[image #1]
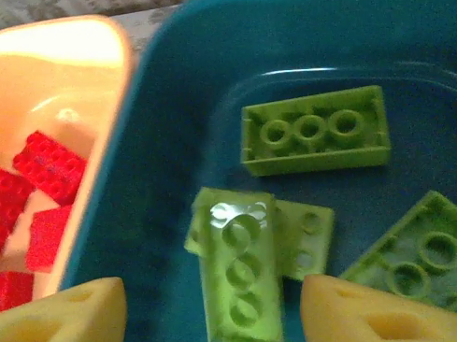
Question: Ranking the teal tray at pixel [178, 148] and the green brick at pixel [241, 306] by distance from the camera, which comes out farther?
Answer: teal tray

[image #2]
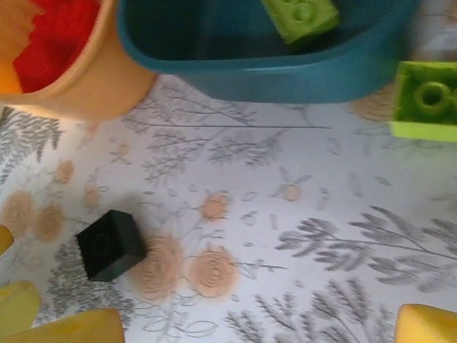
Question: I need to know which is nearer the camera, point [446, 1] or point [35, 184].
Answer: point [446, 1]

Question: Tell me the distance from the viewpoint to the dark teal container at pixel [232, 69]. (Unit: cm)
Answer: 17.1

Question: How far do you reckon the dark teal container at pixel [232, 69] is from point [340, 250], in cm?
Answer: 10.2

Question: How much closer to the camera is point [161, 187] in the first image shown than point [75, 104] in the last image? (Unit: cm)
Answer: 7.3

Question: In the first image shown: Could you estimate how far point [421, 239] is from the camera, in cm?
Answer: 14.1

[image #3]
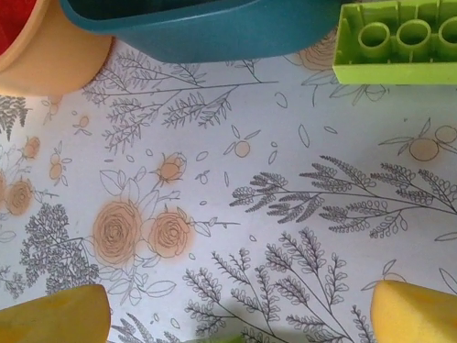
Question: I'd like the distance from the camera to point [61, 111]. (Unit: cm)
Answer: 27.7

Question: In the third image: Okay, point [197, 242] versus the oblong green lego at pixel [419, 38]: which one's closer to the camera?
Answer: oblong green lego at pixel [419, 38]

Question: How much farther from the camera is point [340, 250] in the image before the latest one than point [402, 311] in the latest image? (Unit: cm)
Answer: 11.5

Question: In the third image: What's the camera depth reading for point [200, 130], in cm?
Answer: 21.3

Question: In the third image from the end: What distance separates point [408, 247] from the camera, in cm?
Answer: 14.4

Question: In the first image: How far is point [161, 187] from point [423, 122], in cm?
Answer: 12.9

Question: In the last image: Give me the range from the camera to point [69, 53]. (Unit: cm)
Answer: 23.1

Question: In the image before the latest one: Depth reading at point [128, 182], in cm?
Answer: 27.2

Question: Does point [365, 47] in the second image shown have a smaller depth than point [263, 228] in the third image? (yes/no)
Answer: yes

